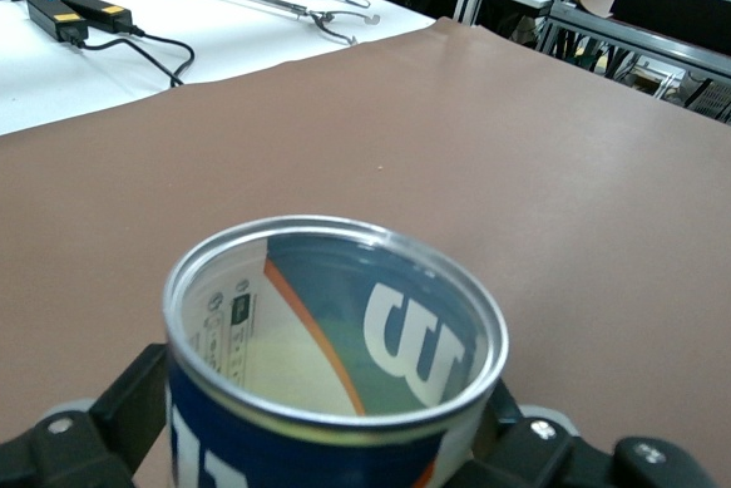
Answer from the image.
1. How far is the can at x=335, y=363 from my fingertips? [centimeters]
0.9
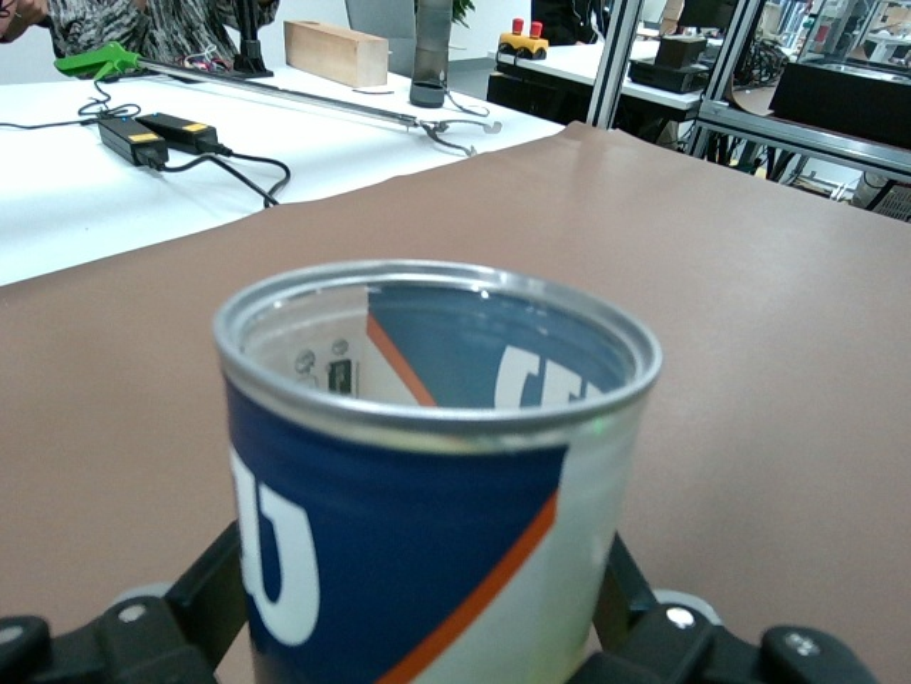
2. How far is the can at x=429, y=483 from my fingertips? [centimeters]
8.4
